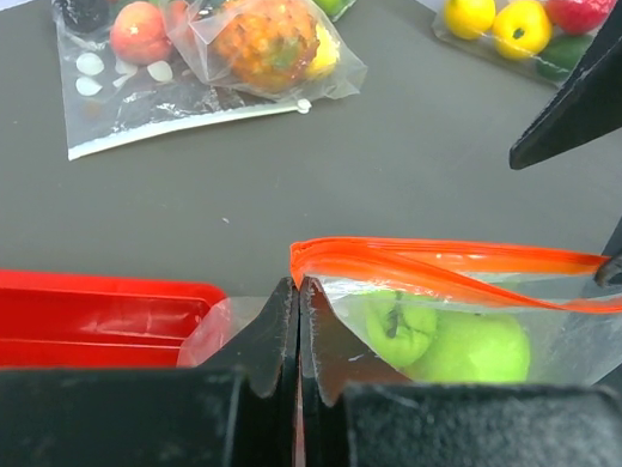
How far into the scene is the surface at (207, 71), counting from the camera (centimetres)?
42.0
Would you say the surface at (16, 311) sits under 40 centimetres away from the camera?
Yes.
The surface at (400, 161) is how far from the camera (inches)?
20.8
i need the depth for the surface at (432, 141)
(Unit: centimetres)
55.8
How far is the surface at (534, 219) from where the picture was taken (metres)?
0.522
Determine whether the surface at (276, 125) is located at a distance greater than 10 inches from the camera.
Yes.
